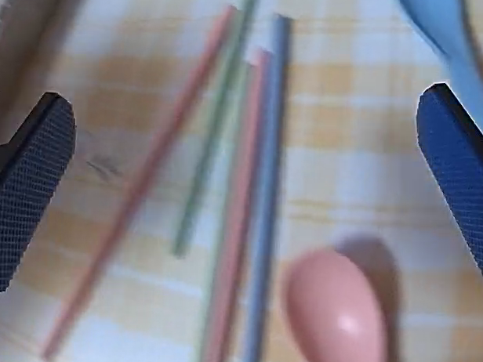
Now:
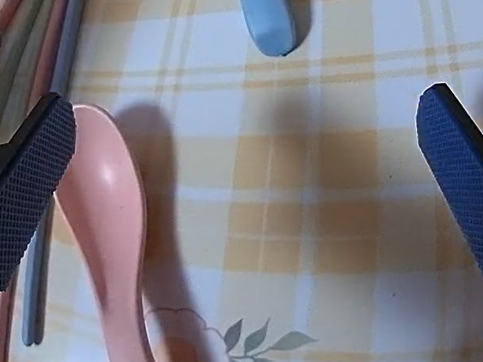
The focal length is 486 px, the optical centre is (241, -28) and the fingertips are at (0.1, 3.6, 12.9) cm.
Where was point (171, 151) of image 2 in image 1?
[397, 284]
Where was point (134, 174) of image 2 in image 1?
[378, 311]
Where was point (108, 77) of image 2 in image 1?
[324, 208]
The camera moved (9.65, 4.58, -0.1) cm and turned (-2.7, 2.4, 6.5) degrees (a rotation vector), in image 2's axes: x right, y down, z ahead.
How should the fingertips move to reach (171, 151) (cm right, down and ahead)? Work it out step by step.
In image 1: (397, 284)
Lens distortion: too large to triangulate
Depth by eye ≈ 17.2 cm
Right of the camera ≈ -2.6 cm
Down from the camera ≈ 6.7 cm
Offset = (right, down, depth) - fingertips = (-2.6, 6.7, 17.2) - (0.1, 3.6, 12.9) = (-2.7, 3.1, 4.3) cm
If I closed now, would that point be between the fingertips? no
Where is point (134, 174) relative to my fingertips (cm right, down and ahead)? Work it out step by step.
In image 1: (378, 311)
Lens distortion: too large to triangulate
Depth by eye ≈ 15.5 cm
Right of the camera ≈ -3.7 cm
Down from the camera ≈ 7.0 cm
Offset = (right, down, depth) - fingertips = (-3.7, 7.0, 15.5) - (0.1, 3.6, 12.9) = (-3.8, 3.4, 2.6) cm
If I closed now, would that point be between the fingertips? no
